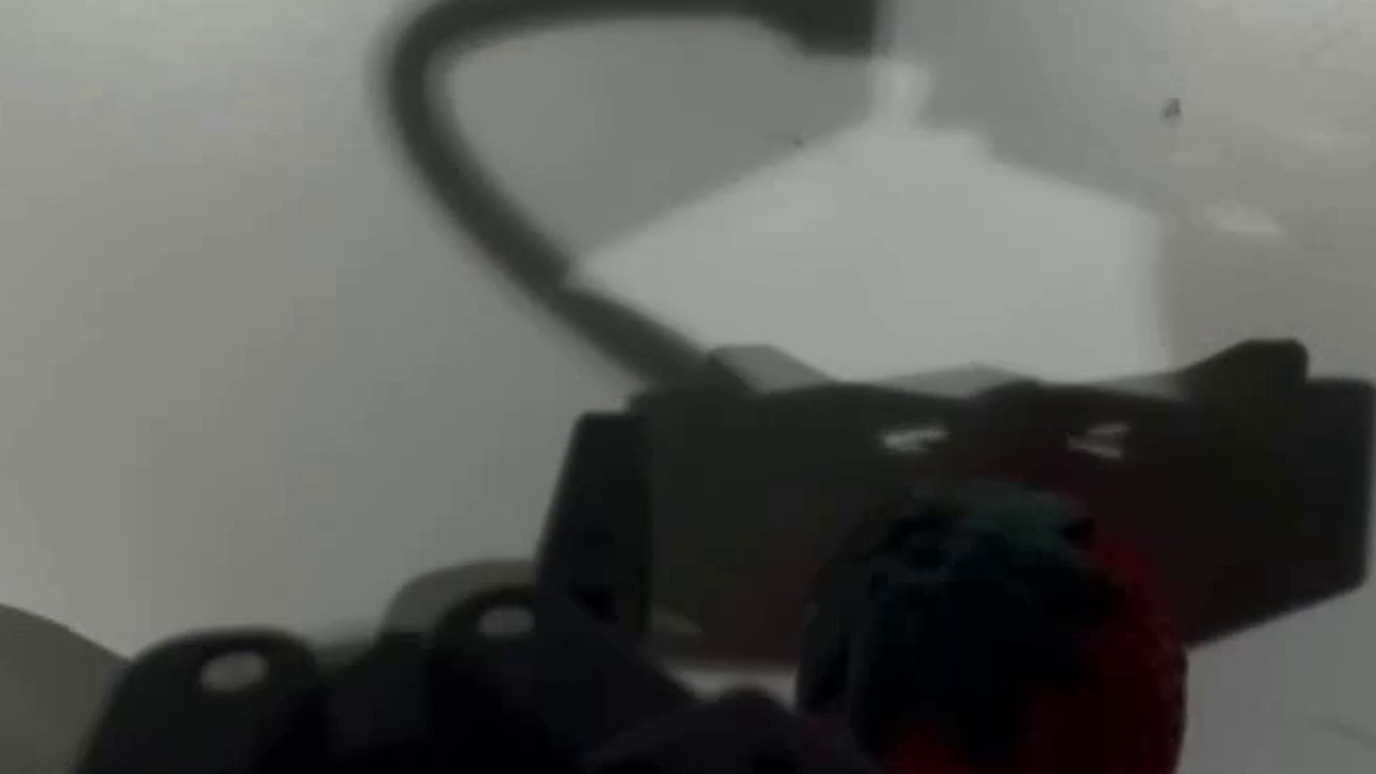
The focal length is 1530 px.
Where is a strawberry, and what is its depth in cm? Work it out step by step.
Location: (1008, 664)
Endpoints: (801, 652), (1183, 652)
Size in the image = 1183 − 801 = 382 px
True size ≈ 4.1 cm
Distance = focal length × true size ÷ size in the image = 1530 × 4.1 ÷ 382 = 16.4 cm
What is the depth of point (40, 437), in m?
0.191
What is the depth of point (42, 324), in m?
0.187
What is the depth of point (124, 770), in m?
0.097
